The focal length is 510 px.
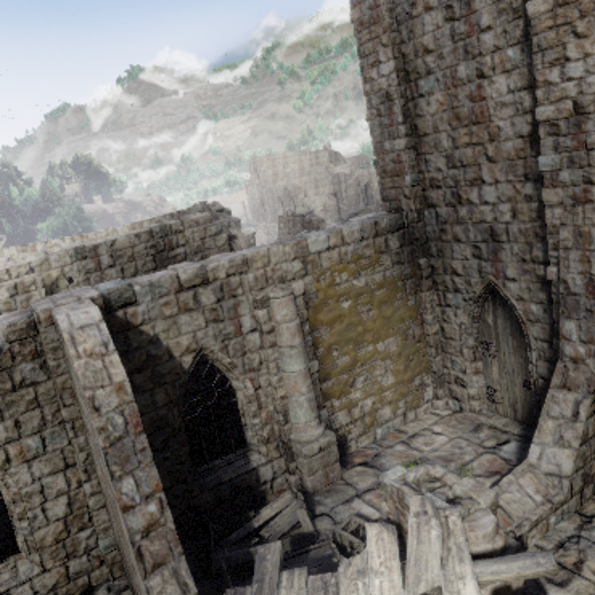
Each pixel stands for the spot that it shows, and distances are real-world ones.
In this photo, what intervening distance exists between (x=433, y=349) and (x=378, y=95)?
7335 mm

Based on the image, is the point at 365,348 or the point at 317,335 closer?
the point at 317,335

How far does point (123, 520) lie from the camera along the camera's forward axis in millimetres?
7830

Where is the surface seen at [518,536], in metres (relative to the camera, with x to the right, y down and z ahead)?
(4.01, 4.38, 10.09)

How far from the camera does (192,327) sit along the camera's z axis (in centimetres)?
1134

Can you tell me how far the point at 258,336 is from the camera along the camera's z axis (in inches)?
485

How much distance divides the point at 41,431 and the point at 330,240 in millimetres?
7914

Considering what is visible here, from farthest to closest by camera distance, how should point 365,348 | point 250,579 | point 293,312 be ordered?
1. point 365,348
2. point 293,312
3. point 250,579

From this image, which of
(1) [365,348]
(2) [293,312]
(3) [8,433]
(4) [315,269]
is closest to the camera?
(3) [8,433]

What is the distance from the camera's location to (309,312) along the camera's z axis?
42.8ft

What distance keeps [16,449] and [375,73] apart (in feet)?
41.1

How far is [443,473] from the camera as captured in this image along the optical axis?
9.84 meters

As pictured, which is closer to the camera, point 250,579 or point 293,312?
point 250,579

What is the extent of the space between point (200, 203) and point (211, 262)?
13982mm

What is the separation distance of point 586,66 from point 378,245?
6.01 m

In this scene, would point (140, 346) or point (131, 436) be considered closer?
point (131, 436)

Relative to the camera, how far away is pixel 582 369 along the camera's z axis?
1124 centimetres

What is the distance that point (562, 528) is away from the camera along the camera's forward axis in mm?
10724

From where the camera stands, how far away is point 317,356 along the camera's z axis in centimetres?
1333

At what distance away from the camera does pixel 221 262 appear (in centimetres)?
1156

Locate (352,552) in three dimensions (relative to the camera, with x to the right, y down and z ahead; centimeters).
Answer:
(106, 514, 1077)

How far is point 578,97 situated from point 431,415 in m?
9.28

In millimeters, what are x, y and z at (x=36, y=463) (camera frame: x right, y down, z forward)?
(-5175, 3272, 9820)
